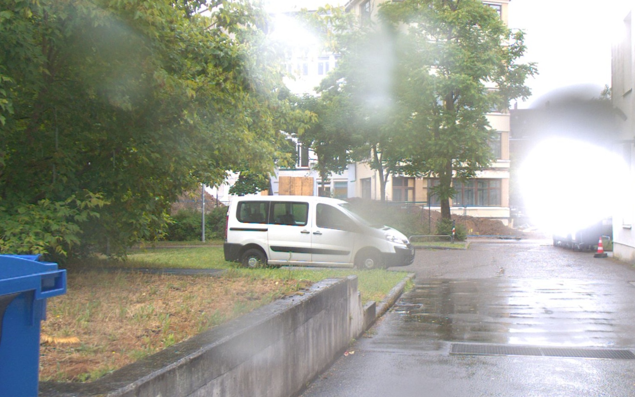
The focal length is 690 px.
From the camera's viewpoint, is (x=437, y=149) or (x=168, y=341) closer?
(x=168, y=341)

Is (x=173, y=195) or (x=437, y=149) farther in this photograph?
(x=437, y=149)

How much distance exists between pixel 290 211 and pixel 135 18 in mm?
13657

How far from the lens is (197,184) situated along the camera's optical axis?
29.9 feet

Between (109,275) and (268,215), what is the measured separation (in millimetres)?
9288

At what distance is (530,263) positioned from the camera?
18.9 metres

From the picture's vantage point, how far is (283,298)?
6065 millimetres

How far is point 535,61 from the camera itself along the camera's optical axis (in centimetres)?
3361

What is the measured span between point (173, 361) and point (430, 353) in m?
3.99

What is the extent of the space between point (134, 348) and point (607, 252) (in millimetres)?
20124

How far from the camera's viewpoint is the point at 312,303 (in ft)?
20.1

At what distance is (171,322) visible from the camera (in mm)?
4589

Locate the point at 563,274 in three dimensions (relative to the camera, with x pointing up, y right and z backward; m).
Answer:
(-1.72, 5.85, -16.06)

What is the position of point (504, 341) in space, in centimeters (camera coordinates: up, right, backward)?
(-167, 230, -831)

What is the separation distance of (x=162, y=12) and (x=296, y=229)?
38.1ft

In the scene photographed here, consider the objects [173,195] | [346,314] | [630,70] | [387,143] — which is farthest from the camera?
[387,143]

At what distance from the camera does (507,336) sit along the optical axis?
8.69 metres

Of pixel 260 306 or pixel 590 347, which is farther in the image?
pixel 590 347

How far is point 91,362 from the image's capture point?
3591 mm

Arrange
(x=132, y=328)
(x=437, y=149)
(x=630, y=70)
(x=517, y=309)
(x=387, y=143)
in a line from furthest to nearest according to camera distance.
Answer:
(x=387, y=143) → (x=437, y=149) → (x=630, y=70) → (x=517, y=309) → (x=132, y=328)

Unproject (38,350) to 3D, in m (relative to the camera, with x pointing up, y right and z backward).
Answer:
(-0.57, -1.09, -2.74)

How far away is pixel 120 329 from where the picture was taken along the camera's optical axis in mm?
4457

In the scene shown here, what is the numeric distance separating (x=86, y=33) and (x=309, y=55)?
98.2 inches
